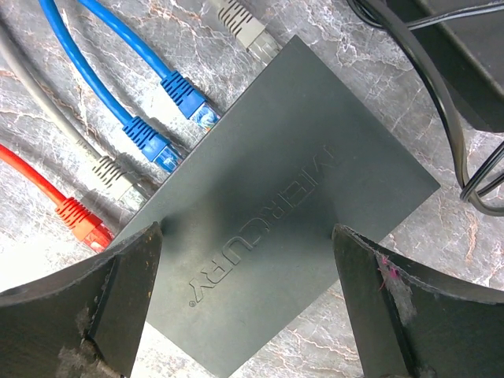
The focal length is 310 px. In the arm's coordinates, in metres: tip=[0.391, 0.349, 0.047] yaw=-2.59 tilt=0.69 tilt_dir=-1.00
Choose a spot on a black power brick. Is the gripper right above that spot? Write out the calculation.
Black power brick: pixel (465, 55)
Spot straight below the gripper: (246, 229)
Gap right in the image ≈ 0.090 m
Gap up in the image ≈ 0.078 m
Image right, in the arm's axes = (cos(yaw), sin(yaw)) = (cos(-2.59), sin(-2.59)) = (-0.852, -0.524)
Image up, in the arm's axes = (-sin(yaw), cos(yaw)) = (0.524, -0.852)
Move = gap right × image right + gap up × image up = 0.090 × (-0.852, -0.524) + 0.078 × (0.524, -0.852) = (-0.036, -0.114) m
Goal = tip + move = (0.391, 0.349) + (-0.036, -0.114) = (0.355, 0.235) m
Distance to move = √((-0.036)² + (-0.114)²) = 0.120 m
Lined up (within 0.02 m)? 0.120 ≥ 0.02, so no
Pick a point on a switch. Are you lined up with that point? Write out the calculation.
Switch: pixel (283, 228)
Spot straight below the gripper: (246, 229)
Gap right in the image ≈ 0.018 m
Gap up in the image ≈ 0.001 m
Image right, in the arm's axes = (cos(yaw), sin(yaw)) = (cos(-2.59), sin(-2.59)) = (-0.852, -0.524)
Image up, in the arm's axes = (-sin(yaw), cos(yaw)) = (0.524, -0.852)
Move = gap right × image right + gap up × image up = 0.018 × (-0.852, -0.524) + 0.001 × (0.524, -0.852) = (-0.015, -0.010) m
Goal = tip + move = (0.391, 0.349) + (-0.015, -0.010) = (0.376, 0.339) m
Distance to move = √((-0.015)² + (-0.010)²) = 0.018 m
Lined up (within 0.02 m)? 0.018 < 0.02, so yes
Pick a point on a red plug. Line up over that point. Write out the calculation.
Red plug: pixel (83, 223)
Spot straight below the gripper: (246, 229)
Gap right in the image ≈ -0.088 m
Gap up in the image ≈ 0.002 m
Image right, in the arm's axes = (cos(yaw), sin(yaw)) = (cos(-2.59), sin(-2.59)) = (-0.852, -0.524)
Image up, in the arm's axes = (-sin(yaw), cos(yaw)) = (0.524, -0.852)
Move = gap right × image right + gap up × image up = -0.088 × (-0.852, -0.524) + 0.002 × (0.524, -0.852) = (0.076, 0.044) m
Goal = tip + move = (0.391, 0.349) + (0.076, 0.044) = (0.467, 0.393) m
Distance to move = √(0.076² + 0.044²) = 0.088 m
Lined up to begin with (within 0.02 m)? 0.088 ≥ 0.02, so no
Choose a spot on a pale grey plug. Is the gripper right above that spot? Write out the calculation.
Pale grey plug: pixel (248, 33)
Spot straight below the gripper: (246, 229)
Gap right in the image ≈ 0.002 m
Gap up in the image ≈ 0.094 m
Image right, in the arm's axes = (cos(yaw), sin(yaw)) = (cos(-2.59), sin(-2.59)) = (-0.852, -0.524)
Image up, in the arm's axes = (-sin(yaw), cos(yaw)) = (0.524, -0.852)
Move = gap right × image right + gap up × image up = 0.002 × (-0.852, -0.524) + 0.094 × (0.524, -0.852) = (0.048, -0.081) m
Goal = tip + move = (0.391, 0.349) + (0.048, -0.081) = (0.439, 0.268) m
Distance to move = √(0.048² + (-0.081)²) = 0.094 m
Lined up (within 0.02 m)? 0.094 ≥ 0.02, so no
